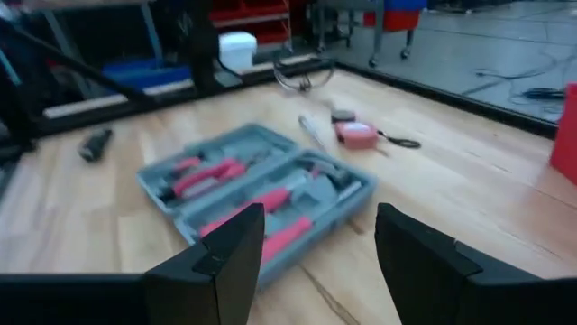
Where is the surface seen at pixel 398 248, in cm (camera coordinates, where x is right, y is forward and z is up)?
(3.2, 8.5, -2.5)

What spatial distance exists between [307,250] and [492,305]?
0.238 meters

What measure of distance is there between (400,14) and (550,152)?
12.685ft

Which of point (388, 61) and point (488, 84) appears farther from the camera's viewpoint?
point (388, 61)

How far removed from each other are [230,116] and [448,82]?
2741 millimetres

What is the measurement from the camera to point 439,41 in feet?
12.482

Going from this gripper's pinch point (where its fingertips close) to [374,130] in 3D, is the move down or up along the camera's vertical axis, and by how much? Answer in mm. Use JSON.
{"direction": "up", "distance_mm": 70}

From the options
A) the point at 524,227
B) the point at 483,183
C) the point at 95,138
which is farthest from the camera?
the point at 95,138

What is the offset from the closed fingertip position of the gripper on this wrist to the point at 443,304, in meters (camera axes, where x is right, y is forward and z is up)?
(0.024, -0.044, -0.013)

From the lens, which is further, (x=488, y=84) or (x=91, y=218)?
(x=488, y=84)

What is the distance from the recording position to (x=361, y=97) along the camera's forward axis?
63.3cm

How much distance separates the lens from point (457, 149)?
16.62 inches

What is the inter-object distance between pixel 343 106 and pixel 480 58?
11.303 ft

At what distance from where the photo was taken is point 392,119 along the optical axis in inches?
20.71

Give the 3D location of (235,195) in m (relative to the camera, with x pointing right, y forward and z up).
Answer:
(-0.062, 0.339, -0.036)

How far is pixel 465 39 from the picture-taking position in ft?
12.168

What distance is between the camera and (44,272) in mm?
289

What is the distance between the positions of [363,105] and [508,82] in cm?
276.5

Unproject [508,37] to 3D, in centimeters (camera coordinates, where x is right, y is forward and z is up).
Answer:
(270.4, 358.5, 156.2)

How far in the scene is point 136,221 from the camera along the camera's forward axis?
342 mm

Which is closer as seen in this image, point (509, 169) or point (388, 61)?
point (509, 169)

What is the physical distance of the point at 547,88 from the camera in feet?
7.776

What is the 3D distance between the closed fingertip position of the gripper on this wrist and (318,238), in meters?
0.187

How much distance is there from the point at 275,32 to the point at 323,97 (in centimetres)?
208.4

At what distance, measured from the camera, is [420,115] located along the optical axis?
531mm

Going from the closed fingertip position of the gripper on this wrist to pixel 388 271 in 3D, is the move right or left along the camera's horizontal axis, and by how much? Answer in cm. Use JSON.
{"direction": "right", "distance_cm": 2.0}

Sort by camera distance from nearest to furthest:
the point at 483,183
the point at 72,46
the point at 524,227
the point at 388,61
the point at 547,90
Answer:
1. the point at 524,227
2. the point at 483,183
3. the point at 72,46
4. the point at 547,90
5. the point at 388,61
